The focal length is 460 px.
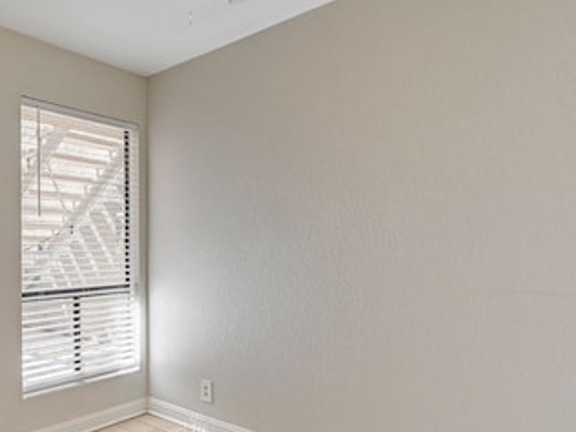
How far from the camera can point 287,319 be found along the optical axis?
268cm

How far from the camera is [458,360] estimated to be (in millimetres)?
2217

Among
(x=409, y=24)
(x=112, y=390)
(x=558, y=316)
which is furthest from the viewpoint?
(x=112, y=390)

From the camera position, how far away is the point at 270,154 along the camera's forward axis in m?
2.80

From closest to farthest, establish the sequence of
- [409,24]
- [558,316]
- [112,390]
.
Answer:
[558,316] → [409,24] → [112,390]

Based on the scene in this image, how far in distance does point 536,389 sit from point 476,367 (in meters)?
0.22

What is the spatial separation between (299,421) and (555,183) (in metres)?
1.67

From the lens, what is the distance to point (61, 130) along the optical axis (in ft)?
9.32

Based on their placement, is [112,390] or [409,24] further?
[112,390]

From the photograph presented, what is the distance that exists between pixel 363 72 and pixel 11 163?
2.03 m

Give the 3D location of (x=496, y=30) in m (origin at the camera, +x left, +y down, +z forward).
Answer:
(-0.83, -0.76, 2.24)

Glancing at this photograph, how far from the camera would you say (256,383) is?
2.76 metres

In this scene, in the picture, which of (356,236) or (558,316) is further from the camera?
(356,236)

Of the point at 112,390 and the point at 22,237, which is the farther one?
the point at 112,390

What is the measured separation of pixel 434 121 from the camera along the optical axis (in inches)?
92.3

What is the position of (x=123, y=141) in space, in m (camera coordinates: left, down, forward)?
(1.23, -0.55, 3.27)

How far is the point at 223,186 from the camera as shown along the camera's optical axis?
297 cm

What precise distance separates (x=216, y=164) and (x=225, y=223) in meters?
0.39

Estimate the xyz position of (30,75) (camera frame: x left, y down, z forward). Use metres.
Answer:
(1.59, -0.87, 2.64)

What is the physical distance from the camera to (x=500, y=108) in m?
2.21

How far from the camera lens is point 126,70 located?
3261 millimetres

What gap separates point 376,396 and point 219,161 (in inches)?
65.1

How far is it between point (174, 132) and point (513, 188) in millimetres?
2097
